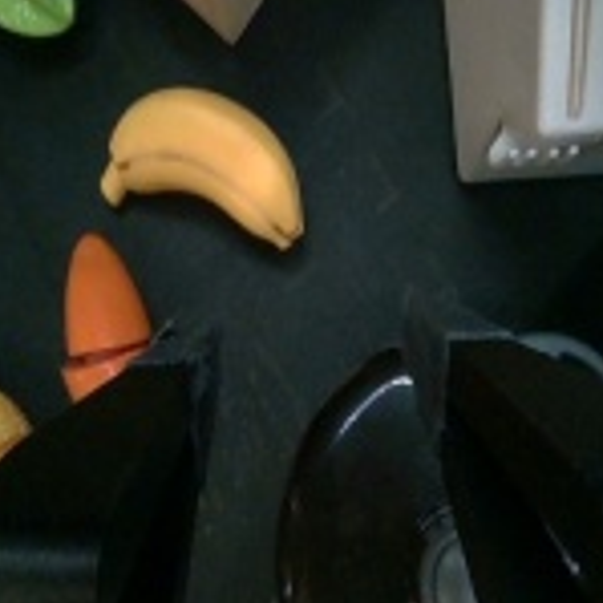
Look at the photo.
From the camera, how far is the point at 511,269 (cm)? A rough figure will do.
Answer: 27
Report the point-to-point distance between the point at 224,14 and the point at 511,269. (Unit: cm) A rough figure will do.
Answer: 15
Does the point at 418,576 lie beyond 40 cm of the camera?
Answer: no
Distance of the point at 301,548 from the lens (cm)? A rough figure will do.
Answer: 20
